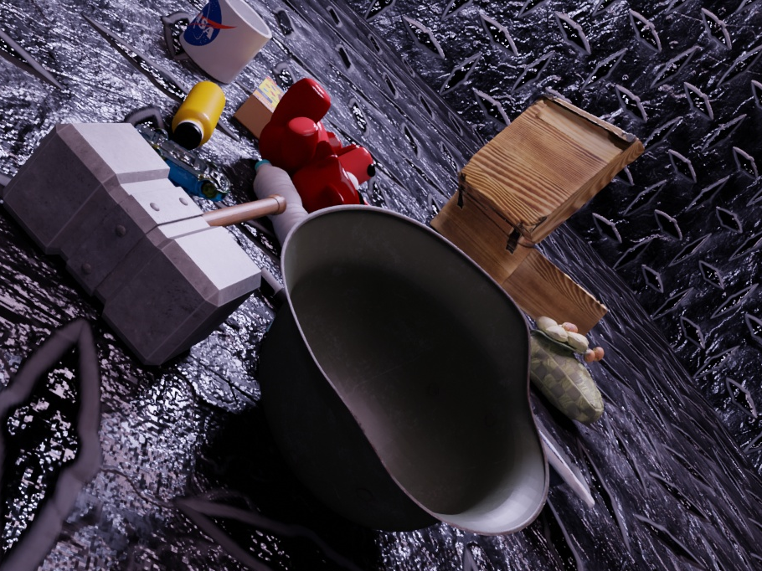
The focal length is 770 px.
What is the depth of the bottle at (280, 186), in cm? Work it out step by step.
Edges: (260, 160), (293, 227)
Actual size ≈ 8.5 cm
Apparent size = √((293 − 260)² + (227 − 160)²) = 75 px
Depth = focal length × actual size / apparent size = 770 × 8.5 / 75 = 87.3 cm
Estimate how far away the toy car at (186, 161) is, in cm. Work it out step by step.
Edges: (136, 129), (229, 188)
Actual size ≈ 10.7 cm
Apparent size = √((229 − 136)² + (188 − 129)²) = 110 px
Depth = focal length × actual size / apparent size = 770 × 10.7 / 110 = 74.9 cm
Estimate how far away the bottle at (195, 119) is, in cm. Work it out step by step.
Edges: (213, 82), (181, 146)
Actual size ≈ 8.0 cm
Apparent size = √((213 − 181)² + (146 − 82)²) = 72 px
Depth = focal length × actual size / apparent size = 770 × 8.0 / 72 = 85.6 cm
